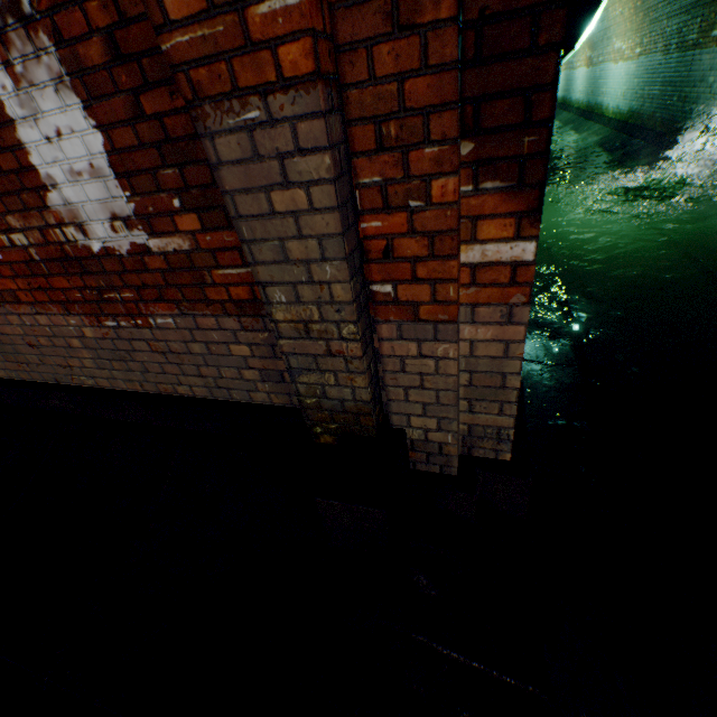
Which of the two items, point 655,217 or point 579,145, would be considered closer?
point 655,217

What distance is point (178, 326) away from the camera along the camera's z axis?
2.15m

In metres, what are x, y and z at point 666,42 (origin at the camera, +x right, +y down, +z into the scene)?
(7.71, -7.94, 8.99)

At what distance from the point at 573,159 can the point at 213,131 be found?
1390cm

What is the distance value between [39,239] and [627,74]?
1646 centimetres

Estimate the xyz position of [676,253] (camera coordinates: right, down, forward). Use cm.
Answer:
(455, -150, 513)

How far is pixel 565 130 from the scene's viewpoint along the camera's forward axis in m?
16.1

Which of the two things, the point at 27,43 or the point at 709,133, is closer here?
the point at 27,43

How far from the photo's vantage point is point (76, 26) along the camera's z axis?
1.34 metres

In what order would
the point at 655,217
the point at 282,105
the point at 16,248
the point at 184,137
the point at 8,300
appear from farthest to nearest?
1. the point at 655,217
2. the point at 8,300
3. the point at 16,248
4. the point at 184,137
5. the point at 282,105

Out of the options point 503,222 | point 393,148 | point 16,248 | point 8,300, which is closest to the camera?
point 393,148

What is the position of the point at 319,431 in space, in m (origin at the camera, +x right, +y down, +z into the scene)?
(-0.22, 0.42, 2.05)

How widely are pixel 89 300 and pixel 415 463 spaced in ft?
7.38

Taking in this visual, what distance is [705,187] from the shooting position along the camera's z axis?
6.32 metres

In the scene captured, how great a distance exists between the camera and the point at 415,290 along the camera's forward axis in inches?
57.4

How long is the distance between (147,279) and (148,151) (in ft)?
2.27

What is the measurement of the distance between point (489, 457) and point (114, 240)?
2402mm

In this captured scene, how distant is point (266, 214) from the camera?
1.34 meters

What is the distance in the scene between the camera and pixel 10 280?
2.36 m

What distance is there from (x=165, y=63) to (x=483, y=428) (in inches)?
84.8

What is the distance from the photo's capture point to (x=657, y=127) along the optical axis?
9.36m

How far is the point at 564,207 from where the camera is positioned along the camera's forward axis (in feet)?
25.1

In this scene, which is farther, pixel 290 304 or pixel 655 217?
pixel 655 217
